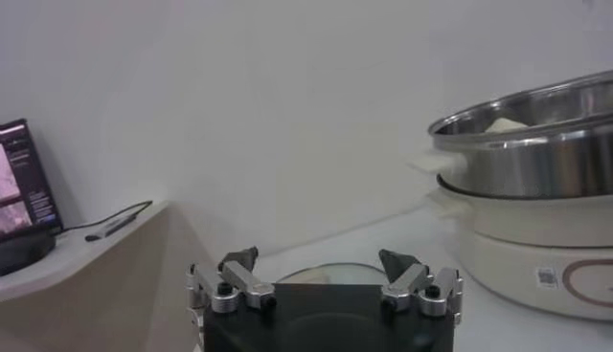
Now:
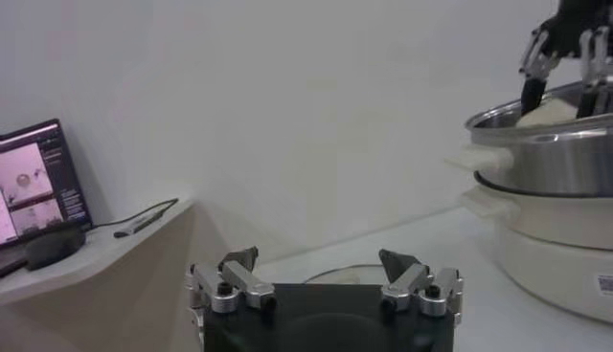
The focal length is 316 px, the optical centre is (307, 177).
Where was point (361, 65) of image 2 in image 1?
[334, 69]
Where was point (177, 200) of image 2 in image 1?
[151, 202]
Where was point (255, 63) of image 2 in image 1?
[229, 66]
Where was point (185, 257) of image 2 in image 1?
[160, 259]
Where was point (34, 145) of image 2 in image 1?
[0, 147]
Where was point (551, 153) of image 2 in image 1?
[501, 159]
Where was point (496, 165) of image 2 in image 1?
[452, 170]
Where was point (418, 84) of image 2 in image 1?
[388, 88]
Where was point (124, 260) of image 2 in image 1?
[98, 263]
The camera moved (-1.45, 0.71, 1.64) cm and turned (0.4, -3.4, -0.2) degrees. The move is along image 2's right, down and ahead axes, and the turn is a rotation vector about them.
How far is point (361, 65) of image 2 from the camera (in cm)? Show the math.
In image 1: (334, 69)
Lens distortion: small
Without the rotation = (334, 69) rotated by (-0.4, 3.4, 0.2) degrees = (353, 71)
Shift in x = 353 - 361 = -8 px, too small to triangulate
Estimated depth ≈ 66.5 cm
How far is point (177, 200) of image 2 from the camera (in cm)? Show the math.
In image 1: (151, 202)
Lens distortion: small
Without the rotation = (151, 202) rotated by (-0.4, 3.4, 0.2) degrees = (174, 203)
Shift in x = 174 - 177 = -3 px, too small to triangulate
Estimated depth ≈ 69.1 cm
